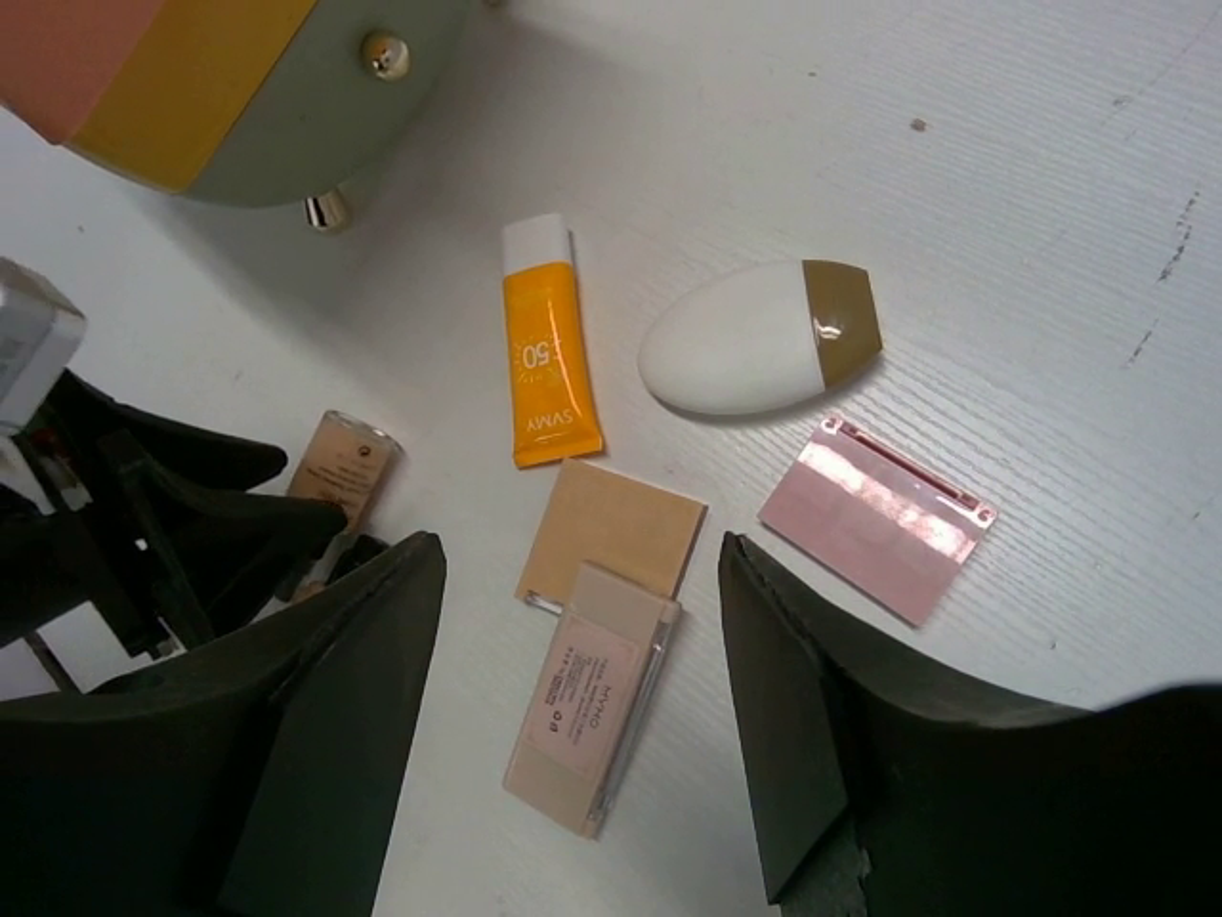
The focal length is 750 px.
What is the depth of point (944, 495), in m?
0.278
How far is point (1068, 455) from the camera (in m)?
0.274
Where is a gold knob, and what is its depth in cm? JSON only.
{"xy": [384, 52], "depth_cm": 35.0}
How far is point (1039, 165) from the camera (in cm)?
29.5
